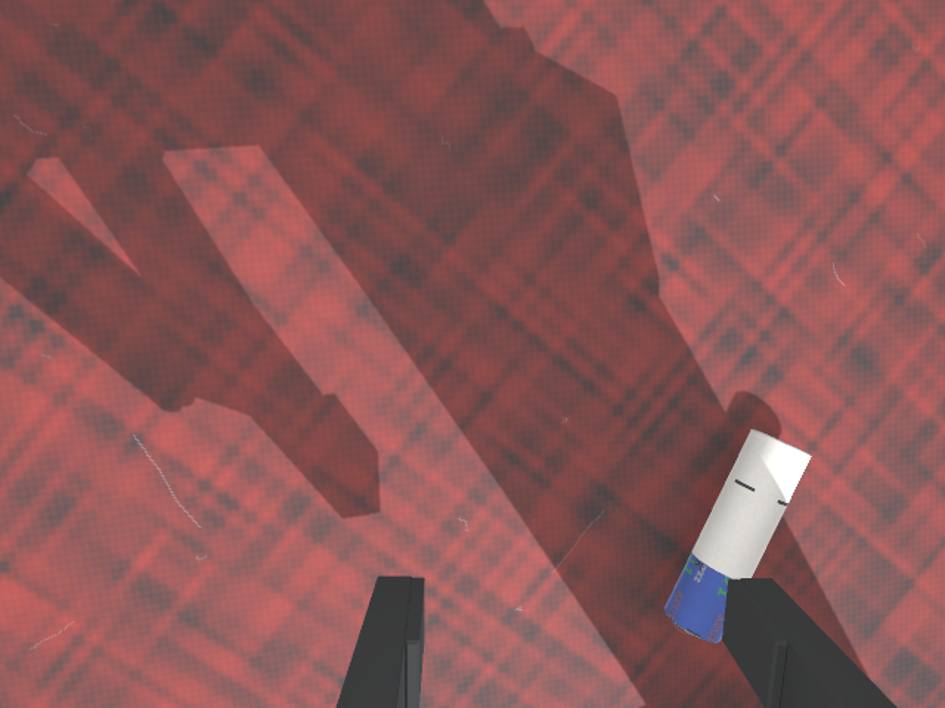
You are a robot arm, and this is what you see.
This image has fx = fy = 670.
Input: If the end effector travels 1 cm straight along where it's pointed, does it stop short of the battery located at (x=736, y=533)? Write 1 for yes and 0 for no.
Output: 1
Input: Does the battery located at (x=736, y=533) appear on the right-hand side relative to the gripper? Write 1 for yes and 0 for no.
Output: 1
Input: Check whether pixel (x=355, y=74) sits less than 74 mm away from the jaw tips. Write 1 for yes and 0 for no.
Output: 0
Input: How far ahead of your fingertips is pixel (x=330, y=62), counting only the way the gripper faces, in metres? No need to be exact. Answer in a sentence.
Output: The approach-axis offset between the TCP and pixel (x=330, y=62) is 0.03 m.
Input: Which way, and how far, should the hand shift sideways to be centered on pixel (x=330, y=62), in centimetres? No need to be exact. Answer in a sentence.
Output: Centering the tool tip on pixel (x=330, y=62) calls for a sideways translation of 5 cm left.
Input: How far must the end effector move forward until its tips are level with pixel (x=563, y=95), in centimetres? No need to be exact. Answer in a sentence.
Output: Along the tool axis, pixel (x=563, y=95) sits beyond the tool tip by 4 cm.
